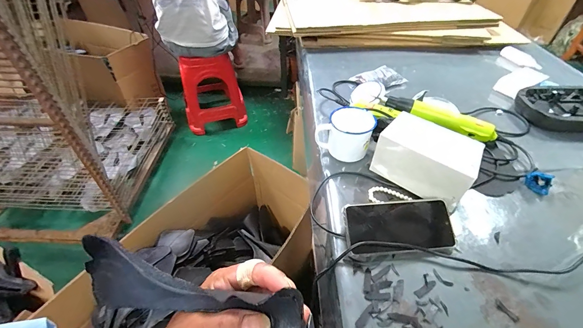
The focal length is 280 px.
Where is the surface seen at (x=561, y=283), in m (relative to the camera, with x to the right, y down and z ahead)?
(0.381, 0.169, 0.396)

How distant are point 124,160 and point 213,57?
75.4 cm

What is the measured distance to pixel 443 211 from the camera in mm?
441

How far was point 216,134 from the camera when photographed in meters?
1.928

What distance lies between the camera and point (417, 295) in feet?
1.262

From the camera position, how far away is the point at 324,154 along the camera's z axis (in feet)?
1.918

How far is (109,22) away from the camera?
6.888 ft

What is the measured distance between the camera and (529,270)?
40.8 cm

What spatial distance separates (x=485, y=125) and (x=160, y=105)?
5.399ft

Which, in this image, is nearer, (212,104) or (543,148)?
(543,148)

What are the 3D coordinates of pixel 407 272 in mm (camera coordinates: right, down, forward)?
(169, 158, 407)

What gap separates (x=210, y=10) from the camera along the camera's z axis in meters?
1.445

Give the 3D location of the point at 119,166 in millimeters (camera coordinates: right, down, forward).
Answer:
(-836, 12, 1357)

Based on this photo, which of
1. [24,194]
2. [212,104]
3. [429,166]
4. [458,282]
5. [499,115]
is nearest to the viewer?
[458,282]

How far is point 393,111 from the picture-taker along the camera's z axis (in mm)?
609

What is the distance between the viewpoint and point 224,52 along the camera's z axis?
1620 mm

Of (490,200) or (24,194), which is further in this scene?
(24,194)

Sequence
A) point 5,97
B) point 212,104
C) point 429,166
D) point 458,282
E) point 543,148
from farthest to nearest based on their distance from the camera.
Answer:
point 212,104 > point 5,97 > point 543,148 > point 429,166 > point 458,282

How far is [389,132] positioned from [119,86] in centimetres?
172.9

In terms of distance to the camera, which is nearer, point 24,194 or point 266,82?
point 24,194

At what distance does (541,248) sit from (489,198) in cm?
10.2

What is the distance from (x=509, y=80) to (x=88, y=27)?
2.315 m

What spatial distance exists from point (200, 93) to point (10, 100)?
1294 millimetres
